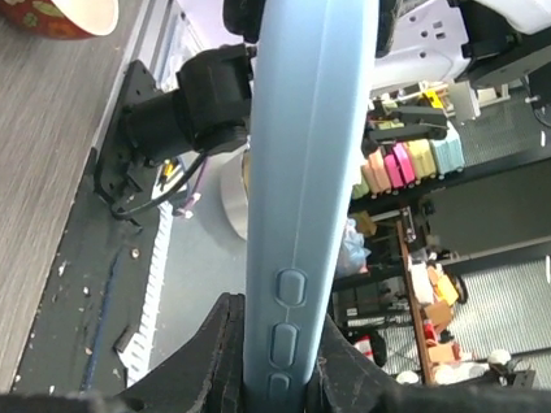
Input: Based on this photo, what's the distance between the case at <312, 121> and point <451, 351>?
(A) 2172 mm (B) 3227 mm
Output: B
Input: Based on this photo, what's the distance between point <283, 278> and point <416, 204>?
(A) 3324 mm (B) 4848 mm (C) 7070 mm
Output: B
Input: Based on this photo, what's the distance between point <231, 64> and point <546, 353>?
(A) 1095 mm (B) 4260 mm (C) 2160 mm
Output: B
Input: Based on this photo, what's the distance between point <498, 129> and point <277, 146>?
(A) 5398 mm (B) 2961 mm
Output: A
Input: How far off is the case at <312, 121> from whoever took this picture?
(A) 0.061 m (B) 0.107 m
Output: A
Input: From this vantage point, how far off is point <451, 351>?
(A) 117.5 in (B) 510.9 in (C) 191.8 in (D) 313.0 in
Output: A
